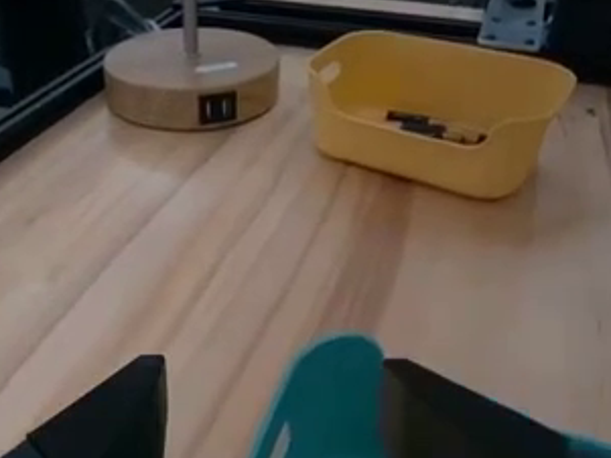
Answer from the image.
Width-wise, the yellow tray comes in at 14.2 centimeters.
The distance from the camera to the yellow tray is 47.1 centimeters.
